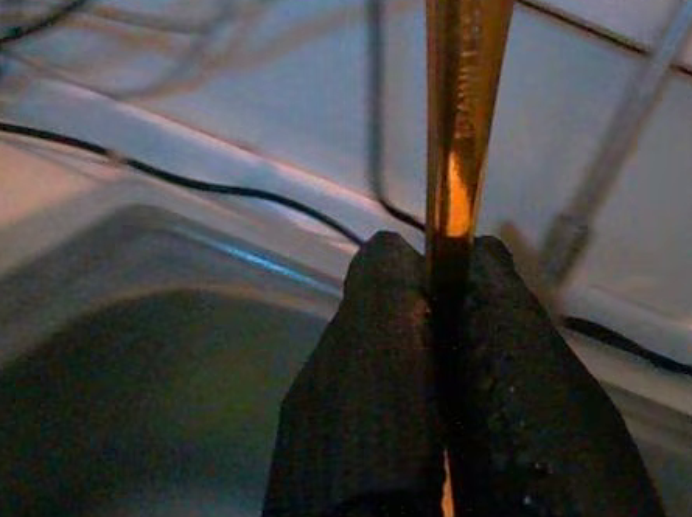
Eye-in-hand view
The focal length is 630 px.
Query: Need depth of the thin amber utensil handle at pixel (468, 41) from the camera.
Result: 6.6 cm
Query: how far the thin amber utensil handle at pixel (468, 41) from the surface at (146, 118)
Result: 40.8 cm
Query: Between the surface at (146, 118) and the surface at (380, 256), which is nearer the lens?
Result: the surface at (380, 256)
